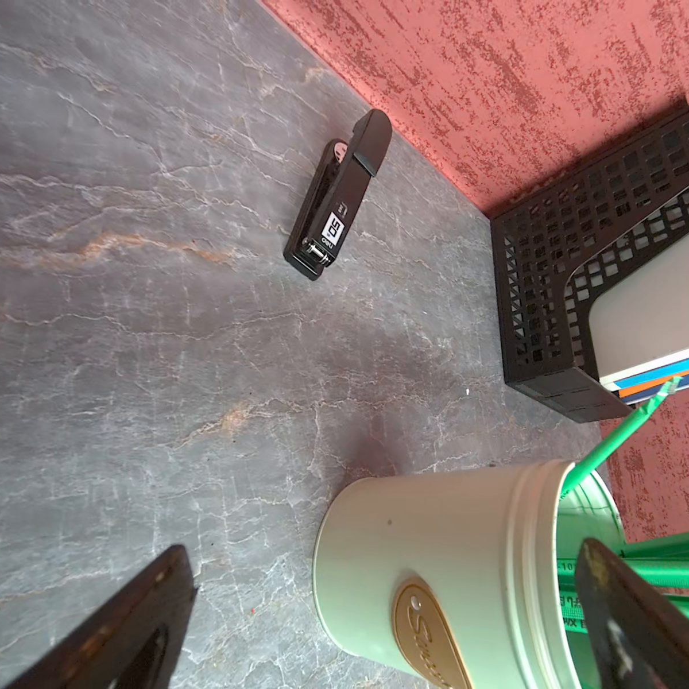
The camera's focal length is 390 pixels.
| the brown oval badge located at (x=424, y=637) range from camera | 18.6 cm |
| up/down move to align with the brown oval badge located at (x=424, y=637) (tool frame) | 11.4 cm down |
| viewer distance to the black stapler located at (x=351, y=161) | 30.7 cm |
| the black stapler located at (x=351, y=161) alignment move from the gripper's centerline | 2.5 cm left, then 6.9 cm up |
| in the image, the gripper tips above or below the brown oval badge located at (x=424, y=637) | Above |
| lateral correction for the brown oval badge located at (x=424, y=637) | Right |
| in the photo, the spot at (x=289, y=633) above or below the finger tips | Below |
